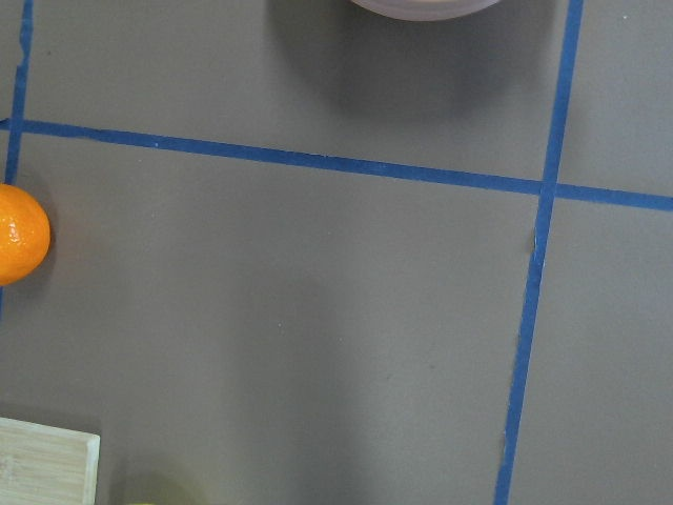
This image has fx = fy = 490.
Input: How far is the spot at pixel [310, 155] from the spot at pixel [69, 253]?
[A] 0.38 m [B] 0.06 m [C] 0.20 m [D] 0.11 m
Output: [C]
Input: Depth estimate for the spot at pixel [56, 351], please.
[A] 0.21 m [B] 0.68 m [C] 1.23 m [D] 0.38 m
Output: [D]
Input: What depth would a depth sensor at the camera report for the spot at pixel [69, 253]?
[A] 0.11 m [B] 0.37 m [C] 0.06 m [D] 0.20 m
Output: [B]
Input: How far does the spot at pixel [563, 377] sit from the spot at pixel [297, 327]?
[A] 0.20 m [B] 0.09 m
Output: [A]
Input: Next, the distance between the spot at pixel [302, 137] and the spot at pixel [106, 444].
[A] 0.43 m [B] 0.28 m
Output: [B]
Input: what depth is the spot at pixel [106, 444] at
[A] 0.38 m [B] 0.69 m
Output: [A]
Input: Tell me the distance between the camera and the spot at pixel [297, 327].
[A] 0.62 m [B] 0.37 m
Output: [B]
